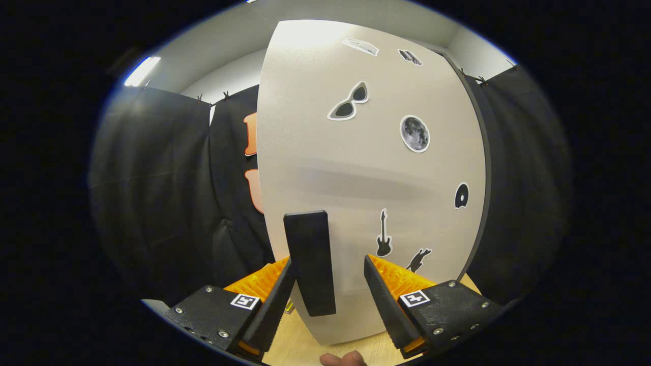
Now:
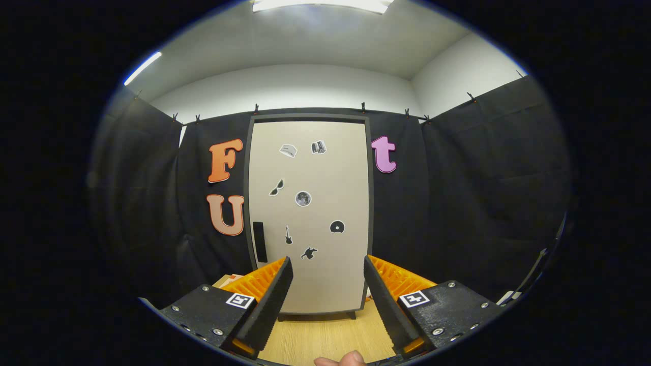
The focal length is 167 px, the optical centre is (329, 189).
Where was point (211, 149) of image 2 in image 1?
[245, 120]
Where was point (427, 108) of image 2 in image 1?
[476, 72]
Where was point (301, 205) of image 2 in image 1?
[413, 149]
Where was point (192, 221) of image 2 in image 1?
[228, 206]
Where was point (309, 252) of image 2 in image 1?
[421, 253]
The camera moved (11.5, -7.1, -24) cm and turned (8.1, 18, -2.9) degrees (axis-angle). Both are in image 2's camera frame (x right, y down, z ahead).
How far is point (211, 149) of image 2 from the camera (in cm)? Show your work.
In image 1: (245, 120)
Lens distortion: too large to triangulate
Estimated depth ≈ 90.6 cm
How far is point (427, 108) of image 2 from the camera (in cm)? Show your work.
In image 1: (476, 72)
Lens distortion: too large to triangulate
Estimated depth ≈ 146.9 cm
